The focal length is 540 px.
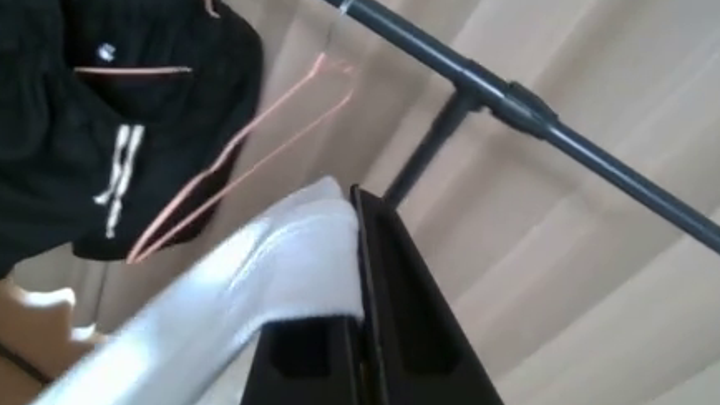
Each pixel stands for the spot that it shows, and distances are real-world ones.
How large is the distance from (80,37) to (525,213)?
0.642 m

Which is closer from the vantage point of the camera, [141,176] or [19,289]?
[141,176]

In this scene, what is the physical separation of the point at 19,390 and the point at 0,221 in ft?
2.723

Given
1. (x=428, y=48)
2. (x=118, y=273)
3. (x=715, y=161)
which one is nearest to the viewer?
(x=428, y=48)

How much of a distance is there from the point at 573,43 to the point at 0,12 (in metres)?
0.657

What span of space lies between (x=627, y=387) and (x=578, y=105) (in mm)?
481

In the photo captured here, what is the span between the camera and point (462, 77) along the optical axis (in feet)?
1.591

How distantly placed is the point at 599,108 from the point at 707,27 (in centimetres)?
13.7

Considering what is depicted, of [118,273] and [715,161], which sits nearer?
[715,161]

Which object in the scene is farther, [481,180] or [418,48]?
[481,180]

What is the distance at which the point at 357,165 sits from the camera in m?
0.901

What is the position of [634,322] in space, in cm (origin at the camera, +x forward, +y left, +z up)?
(84.8, -41.2, -18.4)

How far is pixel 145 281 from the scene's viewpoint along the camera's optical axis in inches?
48.76

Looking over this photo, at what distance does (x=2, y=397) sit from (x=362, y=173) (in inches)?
41.42

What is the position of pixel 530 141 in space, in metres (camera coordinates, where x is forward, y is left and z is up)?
(0.780, -0.233, 0.082)

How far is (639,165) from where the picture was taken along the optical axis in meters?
0.742

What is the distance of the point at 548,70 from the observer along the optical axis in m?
0.749

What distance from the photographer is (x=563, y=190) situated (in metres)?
0.792

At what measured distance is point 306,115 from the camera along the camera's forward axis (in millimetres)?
900

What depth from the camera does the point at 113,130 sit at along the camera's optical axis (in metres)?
0.628

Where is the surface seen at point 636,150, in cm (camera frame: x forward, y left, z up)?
(73.4, -35.2, 6.5)

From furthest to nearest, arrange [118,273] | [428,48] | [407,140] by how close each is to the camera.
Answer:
[118,273]
[407,140]
[428,48]

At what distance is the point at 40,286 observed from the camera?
135.5 centimetres
